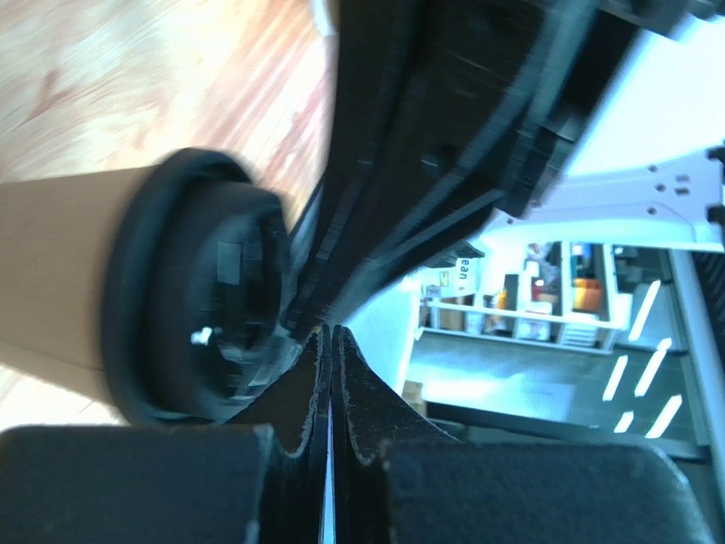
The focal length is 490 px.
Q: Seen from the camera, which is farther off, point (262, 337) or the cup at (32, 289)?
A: point (262, 337)
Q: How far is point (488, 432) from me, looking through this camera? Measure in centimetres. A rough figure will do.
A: about 425 cm
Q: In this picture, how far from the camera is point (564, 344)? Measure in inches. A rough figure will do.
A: about 174 in
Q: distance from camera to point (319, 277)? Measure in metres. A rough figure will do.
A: about 0.15 m
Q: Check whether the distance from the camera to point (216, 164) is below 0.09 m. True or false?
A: false
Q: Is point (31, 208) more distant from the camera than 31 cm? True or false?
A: false
